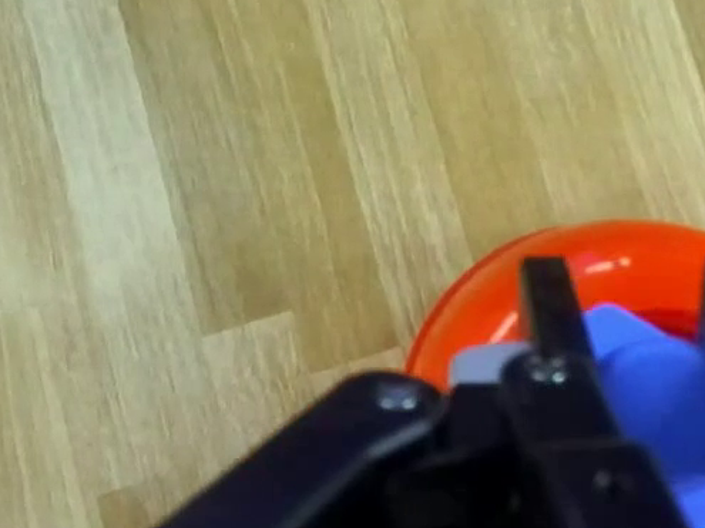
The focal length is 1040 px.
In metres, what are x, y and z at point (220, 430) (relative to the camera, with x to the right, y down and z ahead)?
(-0.037, 0.048, 0.310)

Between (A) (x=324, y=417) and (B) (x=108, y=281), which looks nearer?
(A) (x=324, y=417)

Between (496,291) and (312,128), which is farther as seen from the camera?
(312,128)

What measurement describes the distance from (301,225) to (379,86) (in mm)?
49

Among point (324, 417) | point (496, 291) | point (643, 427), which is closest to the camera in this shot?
point (324, 417)

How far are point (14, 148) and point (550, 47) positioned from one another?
6.44 inches

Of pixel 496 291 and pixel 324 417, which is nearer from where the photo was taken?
pixel 324 417

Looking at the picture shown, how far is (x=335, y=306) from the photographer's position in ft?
1.019

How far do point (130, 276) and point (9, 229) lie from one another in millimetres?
38

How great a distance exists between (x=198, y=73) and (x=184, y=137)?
0.066 feet

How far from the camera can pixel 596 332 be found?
0.151 metres

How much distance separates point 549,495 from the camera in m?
0.095

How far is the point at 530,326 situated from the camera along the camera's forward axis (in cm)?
14.1

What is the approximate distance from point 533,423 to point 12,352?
233 mm

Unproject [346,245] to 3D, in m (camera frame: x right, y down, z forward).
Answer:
(-0.001, -0.006, 0.312)

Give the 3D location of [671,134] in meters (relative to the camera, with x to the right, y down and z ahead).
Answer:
(0.097, -0.039, 0.309)

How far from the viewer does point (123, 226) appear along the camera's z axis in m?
0.316

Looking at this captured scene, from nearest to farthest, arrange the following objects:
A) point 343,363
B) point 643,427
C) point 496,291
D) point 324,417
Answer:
point 324,417 → point 643,427 → point 496,291 → point 343,363

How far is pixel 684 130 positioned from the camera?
0.308 meters

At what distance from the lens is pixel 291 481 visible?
10.7 centimetres

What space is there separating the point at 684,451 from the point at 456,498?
0.127 ft

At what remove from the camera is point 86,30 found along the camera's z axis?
1.054ft

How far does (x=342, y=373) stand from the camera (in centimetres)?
30.9
